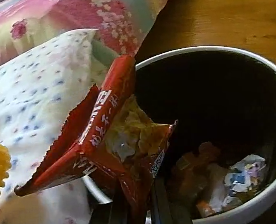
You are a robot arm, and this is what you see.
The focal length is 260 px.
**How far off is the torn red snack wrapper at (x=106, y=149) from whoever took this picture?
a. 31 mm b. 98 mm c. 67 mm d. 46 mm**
b.

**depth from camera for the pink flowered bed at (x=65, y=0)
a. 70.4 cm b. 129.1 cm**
a.

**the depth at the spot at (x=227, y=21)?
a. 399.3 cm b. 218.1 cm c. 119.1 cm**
c.

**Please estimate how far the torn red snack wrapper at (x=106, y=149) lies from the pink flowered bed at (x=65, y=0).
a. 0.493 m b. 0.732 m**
b.

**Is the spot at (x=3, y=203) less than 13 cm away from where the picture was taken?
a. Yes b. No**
b.

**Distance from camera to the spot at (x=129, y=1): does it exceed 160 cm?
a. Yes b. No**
b.

